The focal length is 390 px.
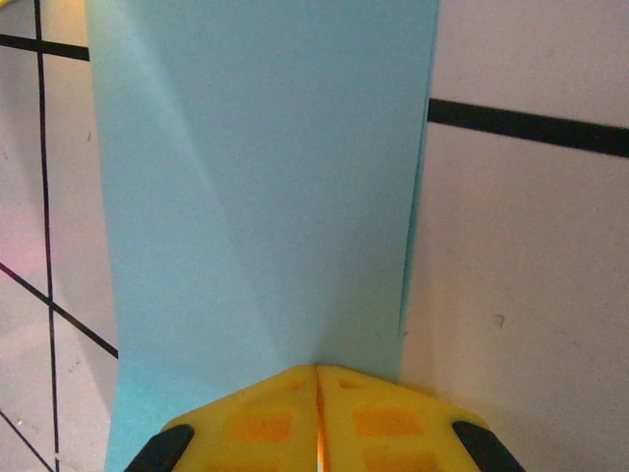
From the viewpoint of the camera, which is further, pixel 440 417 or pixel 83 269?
pixel 83 269

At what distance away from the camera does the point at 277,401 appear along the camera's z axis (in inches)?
2.81

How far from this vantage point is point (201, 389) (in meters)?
0.100

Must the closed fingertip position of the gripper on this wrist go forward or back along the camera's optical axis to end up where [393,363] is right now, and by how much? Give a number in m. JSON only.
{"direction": "back", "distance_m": 0.024}

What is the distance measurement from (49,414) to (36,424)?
1.9 centimetres

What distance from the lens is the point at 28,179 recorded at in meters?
0.130

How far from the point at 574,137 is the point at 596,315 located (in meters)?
0.024

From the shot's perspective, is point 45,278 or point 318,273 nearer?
point 318,273

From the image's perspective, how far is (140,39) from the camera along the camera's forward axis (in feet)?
0.274

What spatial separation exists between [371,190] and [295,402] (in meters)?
0.040

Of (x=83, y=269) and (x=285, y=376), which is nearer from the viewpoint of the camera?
(x=285, y=376)

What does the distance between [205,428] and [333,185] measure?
0.149 feet

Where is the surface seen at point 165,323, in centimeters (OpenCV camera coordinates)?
(-3.9, 2.2, 10.1)

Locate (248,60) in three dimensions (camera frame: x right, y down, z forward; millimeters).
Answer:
(-12, -33, 71)

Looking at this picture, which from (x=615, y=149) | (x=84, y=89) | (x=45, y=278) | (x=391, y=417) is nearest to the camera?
(x=615, y=149)

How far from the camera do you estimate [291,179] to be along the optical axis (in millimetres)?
72

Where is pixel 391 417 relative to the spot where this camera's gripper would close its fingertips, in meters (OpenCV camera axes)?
(0.012, -0.003, -0.025)

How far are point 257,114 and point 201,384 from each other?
6.9 cm

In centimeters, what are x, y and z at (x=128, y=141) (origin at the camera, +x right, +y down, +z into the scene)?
(-4.5, -2.4, 9.3)

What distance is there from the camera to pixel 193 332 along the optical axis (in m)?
0.096

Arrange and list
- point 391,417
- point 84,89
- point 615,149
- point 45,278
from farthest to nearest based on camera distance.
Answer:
point 45,278
point 84,89
point 391,417
point 615,149

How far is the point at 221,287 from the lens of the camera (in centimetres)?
8.7

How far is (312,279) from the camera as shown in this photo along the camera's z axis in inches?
2.92

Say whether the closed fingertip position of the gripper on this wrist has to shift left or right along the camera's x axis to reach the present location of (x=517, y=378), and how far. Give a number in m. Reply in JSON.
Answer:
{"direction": "right", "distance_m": 0.029}

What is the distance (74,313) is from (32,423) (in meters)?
0.090

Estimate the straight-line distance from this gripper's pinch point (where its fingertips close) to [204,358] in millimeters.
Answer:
30

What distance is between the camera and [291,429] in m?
0.063
